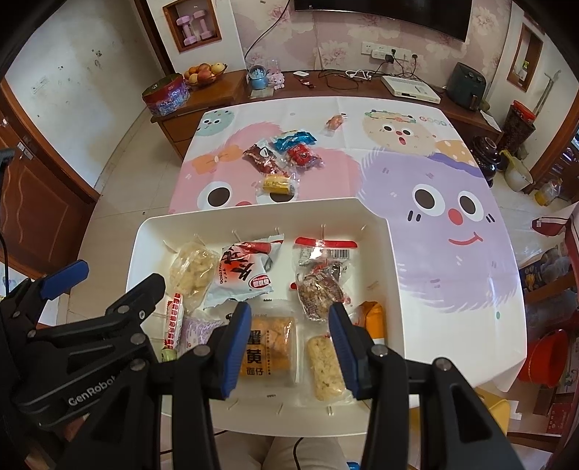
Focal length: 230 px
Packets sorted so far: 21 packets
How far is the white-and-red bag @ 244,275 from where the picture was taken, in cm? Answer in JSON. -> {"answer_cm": 23.6}
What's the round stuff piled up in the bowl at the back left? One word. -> Fruit
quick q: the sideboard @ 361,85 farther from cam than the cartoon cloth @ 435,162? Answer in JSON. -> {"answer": true}
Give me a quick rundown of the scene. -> A black gripper reaches over a white open container holding assorted packaged snacks, on a table covered with a cartoon-face cloth. A few more wrapped items lie on the cloth beyond it. Behind the table is a wooden cabinet against a floral wall, with a black screen above it.
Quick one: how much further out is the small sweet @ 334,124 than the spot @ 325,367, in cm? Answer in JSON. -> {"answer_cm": 19.5}
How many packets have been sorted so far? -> 21 packets have been sorted so far.
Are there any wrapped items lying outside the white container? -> Yes, a few on the tablecloth.
